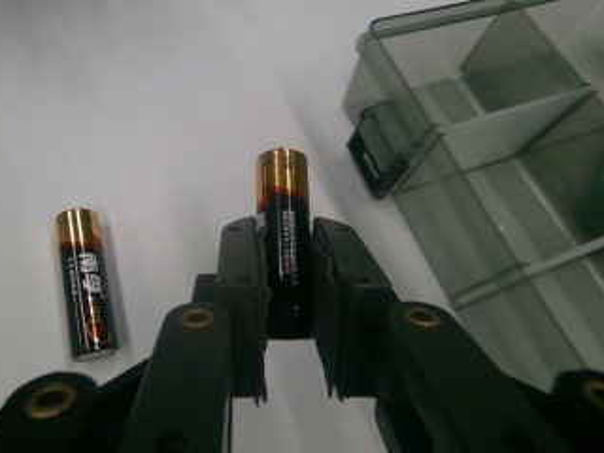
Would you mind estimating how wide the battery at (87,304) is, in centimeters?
1.3 cm
